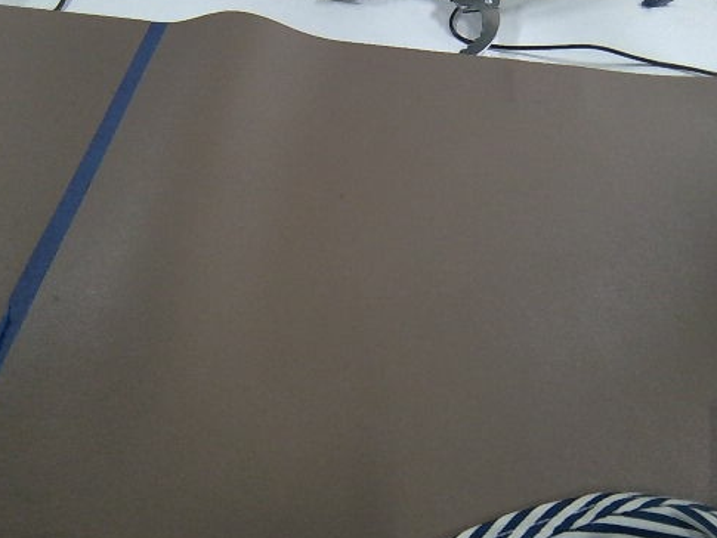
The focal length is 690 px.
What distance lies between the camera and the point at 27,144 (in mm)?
338

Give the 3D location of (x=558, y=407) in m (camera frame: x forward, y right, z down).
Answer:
(0.264, 0.077, 0.053)

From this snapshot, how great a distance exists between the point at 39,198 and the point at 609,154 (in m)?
0.276

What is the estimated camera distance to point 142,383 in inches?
10.36

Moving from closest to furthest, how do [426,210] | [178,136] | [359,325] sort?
1. [359,325]
2. [426,210]
3. [178,136]

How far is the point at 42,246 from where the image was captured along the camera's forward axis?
11.85 inches

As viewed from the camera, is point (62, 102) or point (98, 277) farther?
point (62, 102)

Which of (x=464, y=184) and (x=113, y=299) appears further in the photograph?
(x=464, y=184)

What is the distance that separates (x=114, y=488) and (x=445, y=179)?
19.9cm

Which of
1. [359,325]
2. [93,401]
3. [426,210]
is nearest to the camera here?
[93,401]

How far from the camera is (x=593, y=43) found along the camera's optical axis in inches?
23.04

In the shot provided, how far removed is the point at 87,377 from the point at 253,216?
0.329 ft

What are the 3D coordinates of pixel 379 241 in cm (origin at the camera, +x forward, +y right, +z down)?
(30.9, 0.9, -1.2)

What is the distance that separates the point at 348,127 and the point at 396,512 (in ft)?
0.641

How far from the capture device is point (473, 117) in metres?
0.361

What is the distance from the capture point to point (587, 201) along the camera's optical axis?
12.90 inches

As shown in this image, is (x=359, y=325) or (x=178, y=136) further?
(x=178, y=136)

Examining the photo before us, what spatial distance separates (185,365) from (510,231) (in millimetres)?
155

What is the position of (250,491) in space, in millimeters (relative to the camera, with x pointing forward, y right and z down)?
(240, -38, 78)

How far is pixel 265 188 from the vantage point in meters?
0.326

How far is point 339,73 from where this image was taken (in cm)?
37.8

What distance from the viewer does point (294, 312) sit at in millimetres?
285

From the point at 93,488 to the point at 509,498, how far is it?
14.6 cm
